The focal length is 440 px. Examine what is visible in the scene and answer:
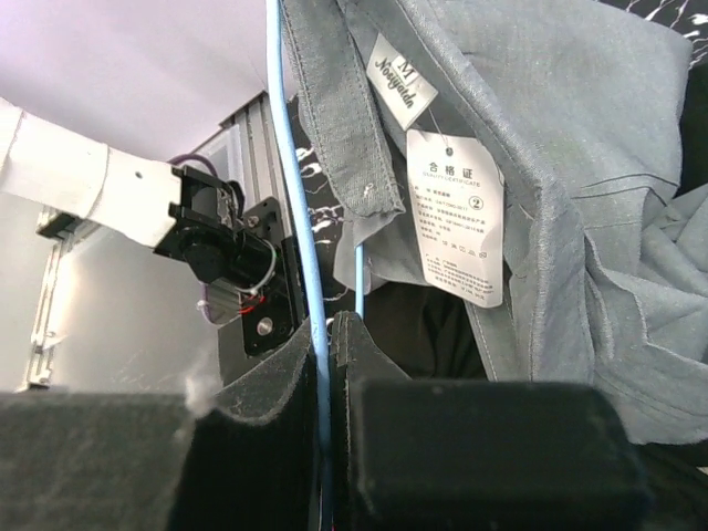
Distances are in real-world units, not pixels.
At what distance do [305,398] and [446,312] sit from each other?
0.838 ft

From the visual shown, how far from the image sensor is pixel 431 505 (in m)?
0.03

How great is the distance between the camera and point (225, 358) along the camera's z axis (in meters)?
0.49

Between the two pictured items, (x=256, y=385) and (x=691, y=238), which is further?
(x=691, y=238)

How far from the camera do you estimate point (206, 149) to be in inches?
27.77

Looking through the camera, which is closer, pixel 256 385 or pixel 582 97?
pixel 256 385

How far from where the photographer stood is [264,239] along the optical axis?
50.0cm

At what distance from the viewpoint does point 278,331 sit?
460 millimetres

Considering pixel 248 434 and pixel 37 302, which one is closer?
pixel 248 434

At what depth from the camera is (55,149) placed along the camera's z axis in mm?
324

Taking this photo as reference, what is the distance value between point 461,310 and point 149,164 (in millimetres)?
293

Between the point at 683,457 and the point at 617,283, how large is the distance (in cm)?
14.5

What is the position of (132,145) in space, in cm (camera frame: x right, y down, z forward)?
(-35.7, -19.9, 69.2)

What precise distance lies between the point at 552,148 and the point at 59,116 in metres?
0.69

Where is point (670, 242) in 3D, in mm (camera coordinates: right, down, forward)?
(188, -16, 256)

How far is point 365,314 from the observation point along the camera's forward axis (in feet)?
1.26

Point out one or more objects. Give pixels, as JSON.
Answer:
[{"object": "shirt", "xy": [554, 166]}]

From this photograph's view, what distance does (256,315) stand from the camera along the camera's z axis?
48.8cm
